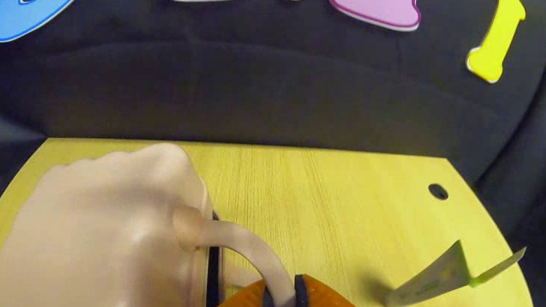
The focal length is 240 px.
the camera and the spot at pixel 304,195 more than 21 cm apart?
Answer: Yes.
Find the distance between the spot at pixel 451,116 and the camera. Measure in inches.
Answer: ~17.5 in.
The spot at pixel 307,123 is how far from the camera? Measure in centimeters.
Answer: ~44.3 cm.
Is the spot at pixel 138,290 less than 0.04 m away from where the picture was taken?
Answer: No.
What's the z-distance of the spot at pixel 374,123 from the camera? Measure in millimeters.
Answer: ~446 mm.
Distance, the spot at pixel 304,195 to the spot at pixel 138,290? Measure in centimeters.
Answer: ~33.0 cm.
